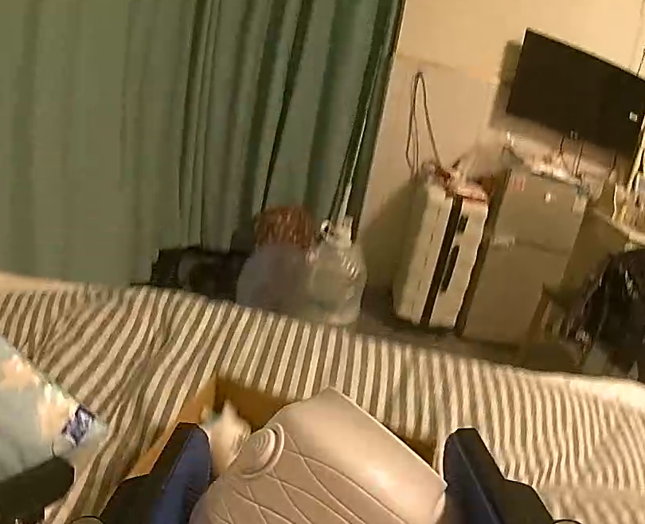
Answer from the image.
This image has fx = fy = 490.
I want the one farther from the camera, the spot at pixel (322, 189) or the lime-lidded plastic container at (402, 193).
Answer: lime-lidded plastic container not found
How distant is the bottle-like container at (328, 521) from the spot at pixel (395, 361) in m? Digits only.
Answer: 0.57
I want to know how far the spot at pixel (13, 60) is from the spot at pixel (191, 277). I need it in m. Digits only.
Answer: 1.41
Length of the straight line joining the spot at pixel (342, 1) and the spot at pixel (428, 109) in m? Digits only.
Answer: 0.67
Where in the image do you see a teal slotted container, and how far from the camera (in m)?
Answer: teal slotted container not visible
